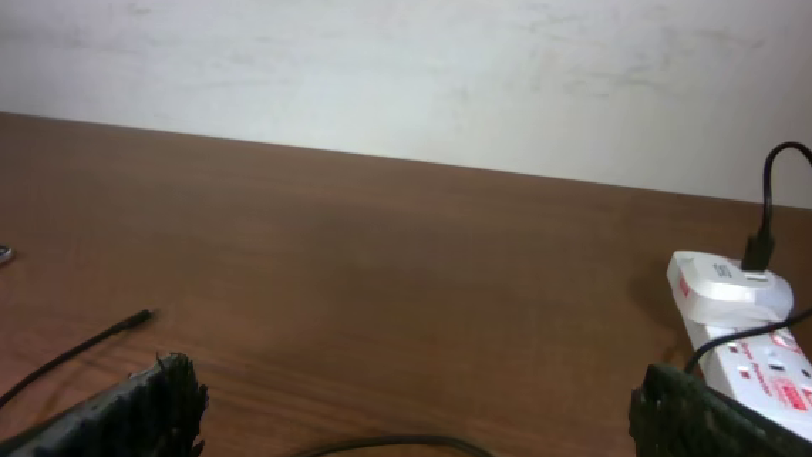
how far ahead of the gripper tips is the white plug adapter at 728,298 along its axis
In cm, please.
19.5cm

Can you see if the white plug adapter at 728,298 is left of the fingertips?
No

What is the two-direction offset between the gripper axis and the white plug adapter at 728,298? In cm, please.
Right by 21.2cm and down by 11.6cm

